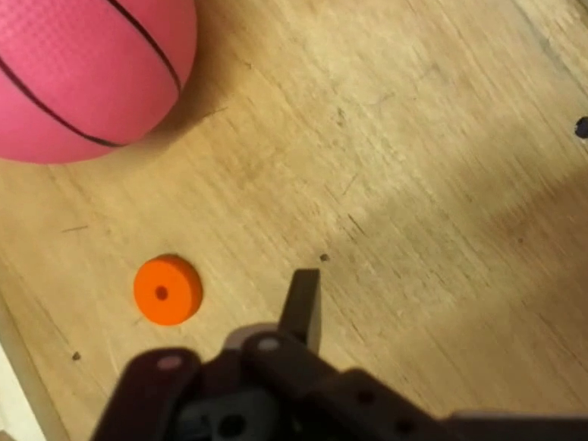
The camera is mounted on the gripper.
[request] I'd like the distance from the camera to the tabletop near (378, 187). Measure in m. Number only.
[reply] 0.258
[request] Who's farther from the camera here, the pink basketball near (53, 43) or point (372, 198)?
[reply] point (372, 198)
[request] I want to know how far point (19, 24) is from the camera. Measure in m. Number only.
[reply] 0.189
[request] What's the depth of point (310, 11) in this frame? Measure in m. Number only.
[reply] 0.257
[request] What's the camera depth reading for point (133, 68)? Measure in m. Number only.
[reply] 0.211
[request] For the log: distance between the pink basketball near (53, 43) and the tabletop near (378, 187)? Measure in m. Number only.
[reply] 0.141
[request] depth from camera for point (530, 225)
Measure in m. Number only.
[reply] 0.234
